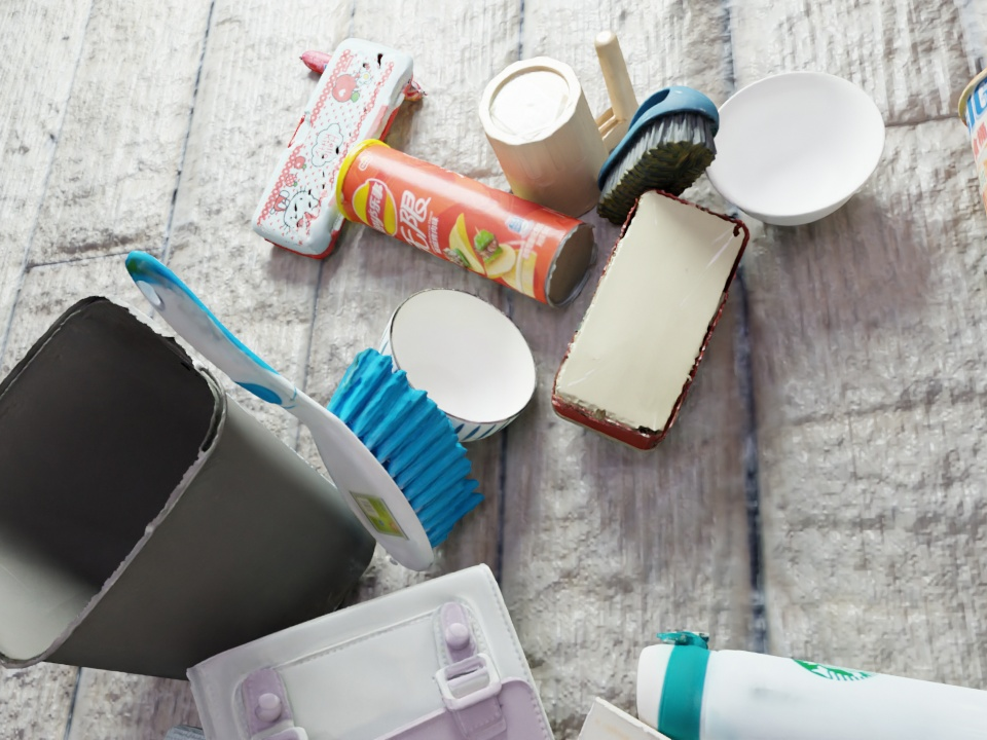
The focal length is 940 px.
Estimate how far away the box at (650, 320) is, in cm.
65.0
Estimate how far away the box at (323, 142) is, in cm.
83.0
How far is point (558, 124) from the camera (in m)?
0.689
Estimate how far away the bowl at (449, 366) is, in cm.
69.3
